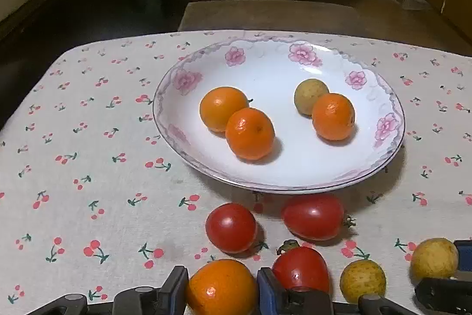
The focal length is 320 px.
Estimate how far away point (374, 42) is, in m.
0.322
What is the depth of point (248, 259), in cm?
18.6
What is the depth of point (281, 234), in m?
0.195
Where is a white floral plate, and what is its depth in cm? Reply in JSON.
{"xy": [377, 165], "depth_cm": 17.7}
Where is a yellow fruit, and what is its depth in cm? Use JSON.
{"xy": [434, 258], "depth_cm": 14.1}
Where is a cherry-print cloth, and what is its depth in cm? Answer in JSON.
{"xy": [53, 178], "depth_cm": 22.7}
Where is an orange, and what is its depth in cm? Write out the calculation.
Location: (221, 295)
Opposite edges: (191, 309), (255, 280)
Size in pixels = √((255 - 191)² + (309 - 280)²) = 70 px
True size ≈ 3.1 cm
Depth = focal length · true size / size in pixels = 320 · 3.1 / 70 = 14.2 cm
